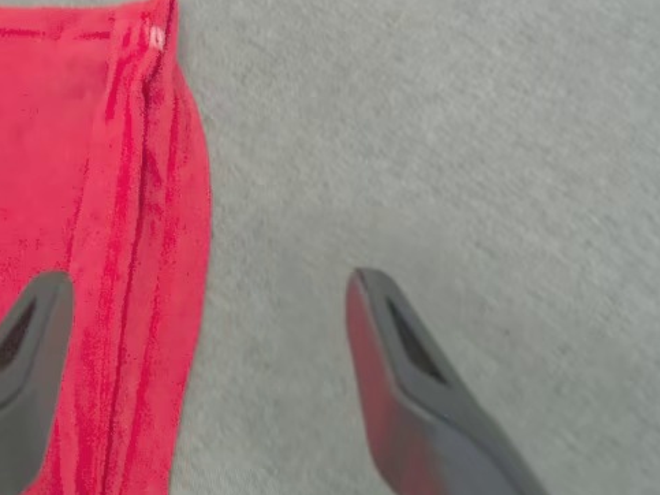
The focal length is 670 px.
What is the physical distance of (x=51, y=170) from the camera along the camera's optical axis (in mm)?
235

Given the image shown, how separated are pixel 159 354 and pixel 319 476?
0.066m

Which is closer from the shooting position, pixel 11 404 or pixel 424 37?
pixel 11 404

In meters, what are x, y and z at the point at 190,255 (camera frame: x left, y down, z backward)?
(0.050, 0.003, -0.241)

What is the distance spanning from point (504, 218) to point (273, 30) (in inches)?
4.52

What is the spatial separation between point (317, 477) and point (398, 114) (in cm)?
13.7

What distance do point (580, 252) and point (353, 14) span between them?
0.127 meters

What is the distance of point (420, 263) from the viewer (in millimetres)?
261

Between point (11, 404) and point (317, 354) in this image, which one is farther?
point (317, 354)

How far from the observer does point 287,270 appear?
9.78 inches

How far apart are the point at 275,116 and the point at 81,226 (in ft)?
0.279

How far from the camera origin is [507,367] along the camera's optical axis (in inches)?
10.30

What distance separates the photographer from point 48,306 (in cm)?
9.6

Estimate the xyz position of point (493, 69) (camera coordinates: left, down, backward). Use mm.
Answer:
(-66, -73, -291)

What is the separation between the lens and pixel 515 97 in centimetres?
29.0

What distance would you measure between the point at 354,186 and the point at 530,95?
8.7cm

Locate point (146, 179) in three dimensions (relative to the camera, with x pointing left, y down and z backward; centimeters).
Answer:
(6.6, -2.4, -24.1)

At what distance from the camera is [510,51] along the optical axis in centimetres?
29.5

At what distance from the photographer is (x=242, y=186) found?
25.1 centimetres

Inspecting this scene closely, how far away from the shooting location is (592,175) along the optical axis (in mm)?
290
